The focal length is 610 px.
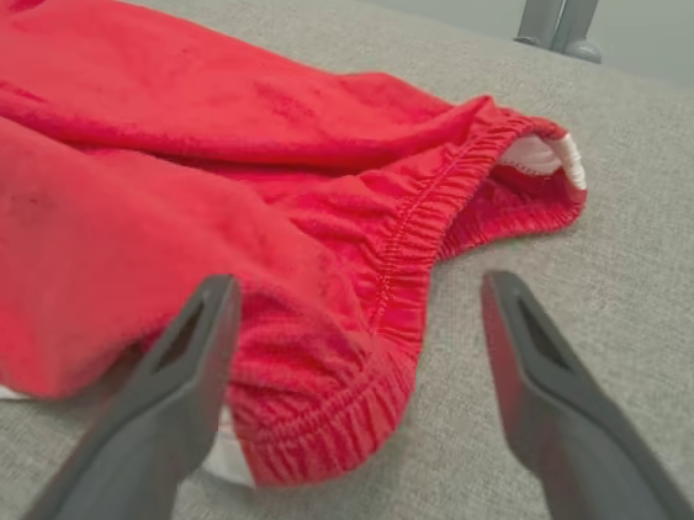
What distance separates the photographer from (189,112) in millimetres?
244

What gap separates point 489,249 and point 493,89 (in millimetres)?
118

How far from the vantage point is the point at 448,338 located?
0.648 ft

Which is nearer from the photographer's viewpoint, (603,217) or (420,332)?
(420,332)

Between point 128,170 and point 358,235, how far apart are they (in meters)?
0.087

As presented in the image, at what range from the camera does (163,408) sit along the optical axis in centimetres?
8.0

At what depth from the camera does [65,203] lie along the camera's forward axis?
0.182 meters

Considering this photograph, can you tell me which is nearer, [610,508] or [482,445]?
[610,508]

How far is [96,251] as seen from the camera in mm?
173

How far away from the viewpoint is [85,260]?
17.3 centimetres

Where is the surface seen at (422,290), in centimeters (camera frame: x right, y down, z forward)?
(2.4, 1.0, 18.7)

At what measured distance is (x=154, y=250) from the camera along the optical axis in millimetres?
169

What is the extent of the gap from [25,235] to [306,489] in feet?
0.380

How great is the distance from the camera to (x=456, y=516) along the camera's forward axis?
16.2cm

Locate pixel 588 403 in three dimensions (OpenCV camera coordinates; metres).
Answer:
(0.032, 0.019, 0.081)

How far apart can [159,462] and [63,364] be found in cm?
10.3

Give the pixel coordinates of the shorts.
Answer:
(41,169)

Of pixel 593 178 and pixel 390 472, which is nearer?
pixel 390 472
